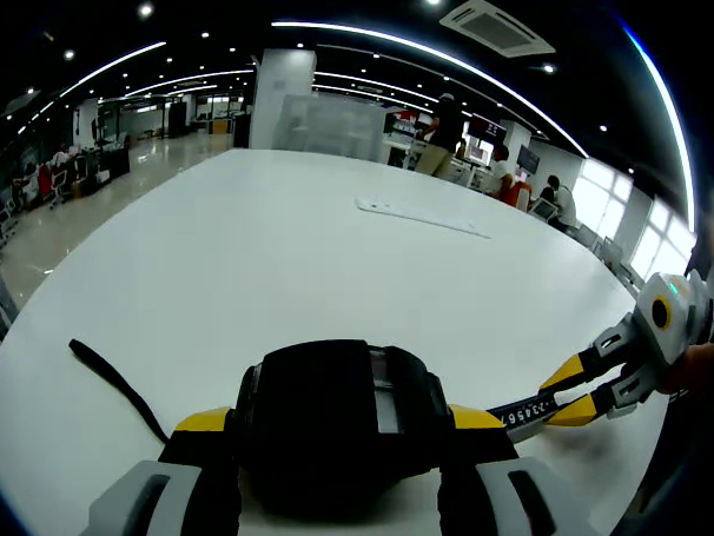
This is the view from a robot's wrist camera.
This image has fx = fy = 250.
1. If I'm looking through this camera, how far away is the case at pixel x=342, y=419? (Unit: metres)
Approximately 0.058 meters.
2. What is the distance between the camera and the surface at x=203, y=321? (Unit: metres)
Approximately 0.168 meters.
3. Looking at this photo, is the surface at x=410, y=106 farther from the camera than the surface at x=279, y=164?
Yep.
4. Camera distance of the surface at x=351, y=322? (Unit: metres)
Approximately 0.200 meters.
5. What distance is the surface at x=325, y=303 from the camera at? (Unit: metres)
Approximately 0.213 meters.
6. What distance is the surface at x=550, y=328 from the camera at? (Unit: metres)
Approximately 0.244 meters.
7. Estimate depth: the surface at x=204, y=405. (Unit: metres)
Approximately 0.116 meters.
